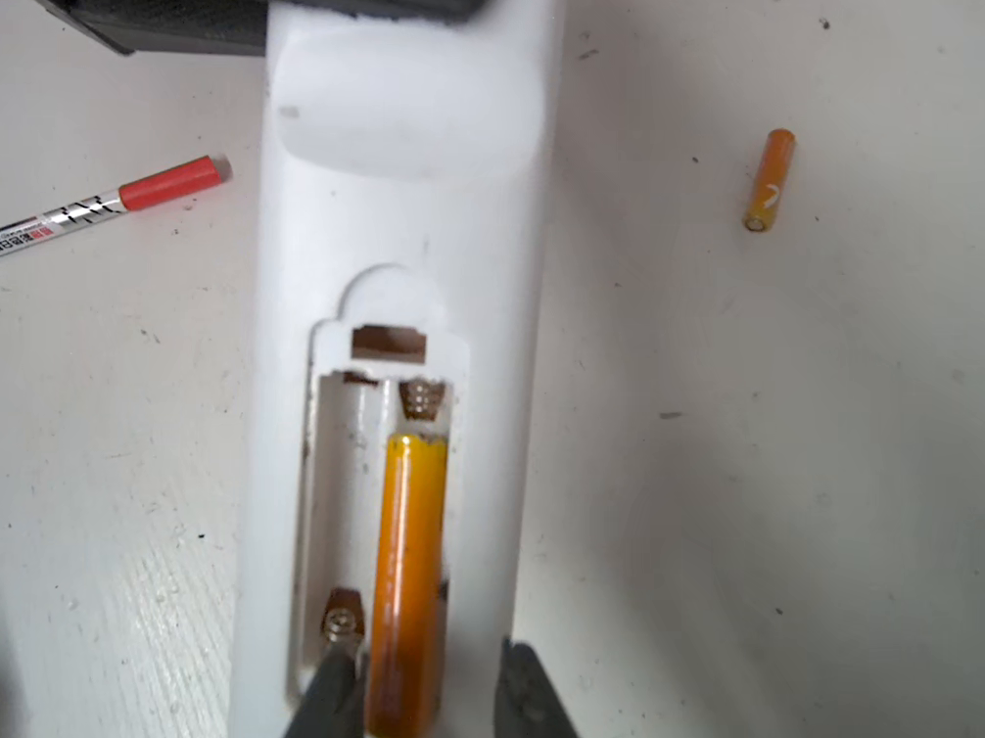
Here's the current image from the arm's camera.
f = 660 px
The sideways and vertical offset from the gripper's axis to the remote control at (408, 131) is 2 mm left and 63 mm up.
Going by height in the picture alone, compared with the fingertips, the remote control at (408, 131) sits higher.
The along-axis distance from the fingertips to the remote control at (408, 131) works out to 42 mm.
